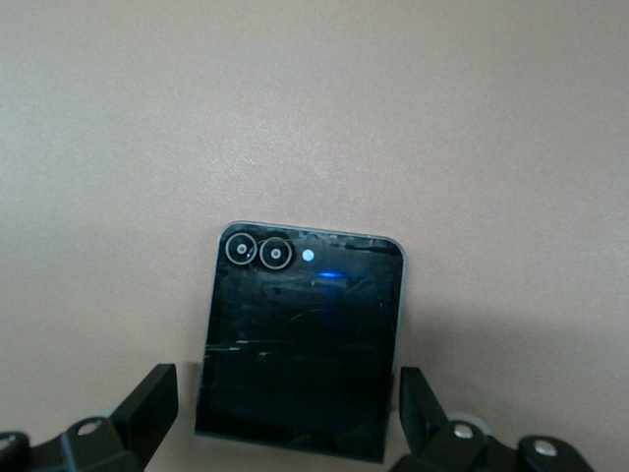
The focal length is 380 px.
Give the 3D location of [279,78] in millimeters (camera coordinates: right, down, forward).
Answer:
(-16, -69, 164)

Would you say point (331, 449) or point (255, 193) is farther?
point (255, 193)

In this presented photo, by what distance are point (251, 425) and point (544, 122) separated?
16.8 cm

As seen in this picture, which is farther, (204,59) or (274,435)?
(204,59)

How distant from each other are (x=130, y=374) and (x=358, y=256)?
110 mm

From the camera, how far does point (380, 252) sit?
14.4 centimetres

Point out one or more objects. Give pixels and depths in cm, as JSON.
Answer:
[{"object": "phone", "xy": [299, 340], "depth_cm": 14.3}]

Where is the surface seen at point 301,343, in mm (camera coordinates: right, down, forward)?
(-6, 40, 143)

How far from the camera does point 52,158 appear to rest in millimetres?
169

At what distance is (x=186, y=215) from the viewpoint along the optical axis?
0.163 m

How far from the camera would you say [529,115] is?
0.155 m

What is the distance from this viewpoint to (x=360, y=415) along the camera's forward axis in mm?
141

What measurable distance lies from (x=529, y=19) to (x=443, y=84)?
45 millimetres

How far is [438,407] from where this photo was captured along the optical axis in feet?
0.385

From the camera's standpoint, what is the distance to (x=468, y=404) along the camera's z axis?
151mm

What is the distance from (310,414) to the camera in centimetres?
14.2

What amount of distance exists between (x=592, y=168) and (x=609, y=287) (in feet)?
0.158
